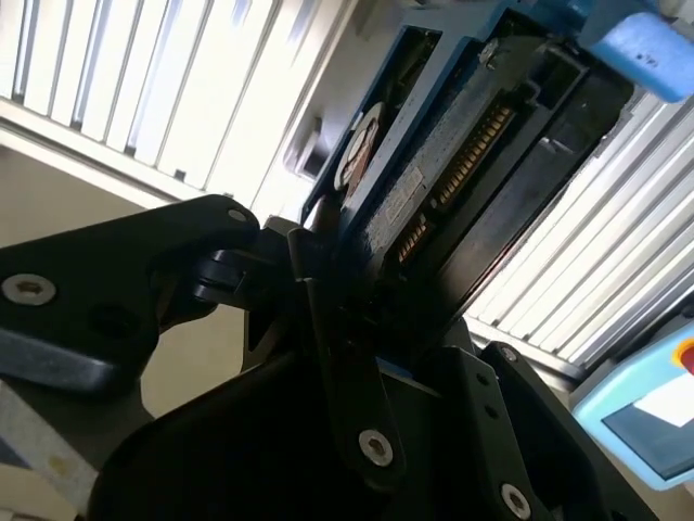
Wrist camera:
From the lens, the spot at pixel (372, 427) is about 67mm away.
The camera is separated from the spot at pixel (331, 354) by 77mm.
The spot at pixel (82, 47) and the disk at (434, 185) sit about 309mm from each other.
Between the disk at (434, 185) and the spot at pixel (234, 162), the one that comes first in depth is the disk at (434, 185).
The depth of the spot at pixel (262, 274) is 103mm.
